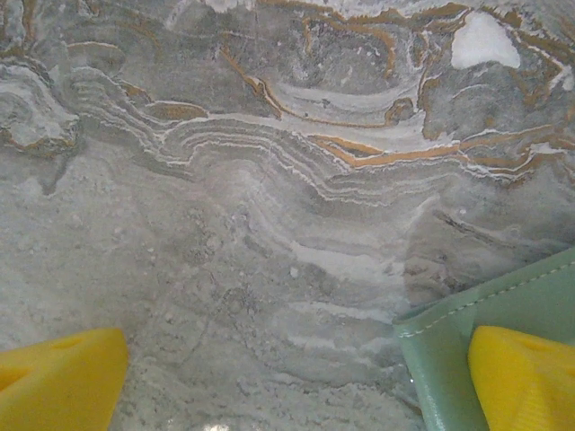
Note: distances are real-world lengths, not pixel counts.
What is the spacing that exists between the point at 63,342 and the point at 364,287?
78 millimetres

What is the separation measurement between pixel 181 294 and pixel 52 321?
0.121 ft

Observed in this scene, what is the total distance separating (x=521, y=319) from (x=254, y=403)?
0.255ft

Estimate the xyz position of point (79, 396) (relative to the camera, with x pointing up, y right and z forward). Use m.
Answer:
(-0.039, -0.046, 0.075)

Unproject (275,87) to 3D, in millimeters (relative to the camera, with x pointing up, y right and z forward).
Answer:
(38, -5, 103)

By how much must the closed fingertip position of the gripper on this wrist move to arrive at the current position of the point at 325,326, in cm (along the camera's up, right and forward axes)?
(0.3, 0.8, 0.9)

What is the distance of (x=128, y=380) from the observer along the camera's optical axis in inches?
3.87

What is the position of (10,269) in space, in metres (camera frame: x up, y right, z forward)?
(-0.015, -0.079, 0.098)

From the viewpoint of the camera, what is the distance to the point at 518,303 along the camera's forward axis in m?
0.095

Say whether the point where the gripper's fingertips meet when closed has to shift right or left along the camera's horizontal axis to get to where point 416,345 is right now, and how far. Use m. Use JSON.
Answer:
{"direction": "right", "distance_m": 0.032}

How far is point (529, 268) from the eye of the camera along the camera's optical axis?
3.86 inches

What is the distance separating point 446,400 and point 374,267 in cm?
3.9

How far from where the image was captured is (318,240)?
0.335 ft

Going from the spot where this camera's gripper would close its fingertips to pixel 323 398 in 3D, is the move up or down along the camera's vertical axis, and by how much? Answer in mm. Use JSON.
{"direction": "down", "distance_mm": 18}

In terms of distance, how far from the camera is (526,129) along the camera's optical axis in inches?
4.18

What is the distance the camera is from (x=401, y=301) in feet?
0.338

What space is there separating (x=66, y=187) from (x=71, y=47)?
0.040 metres

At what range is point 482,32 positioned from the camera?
106 mm

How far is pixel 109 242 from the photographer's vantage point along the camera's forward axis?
9.9cm

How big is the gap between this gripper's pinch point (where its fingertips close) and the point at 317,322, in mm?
11

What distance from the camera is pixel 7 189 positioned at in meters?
0.098

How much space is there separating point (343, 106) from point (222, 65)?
1.47 inches
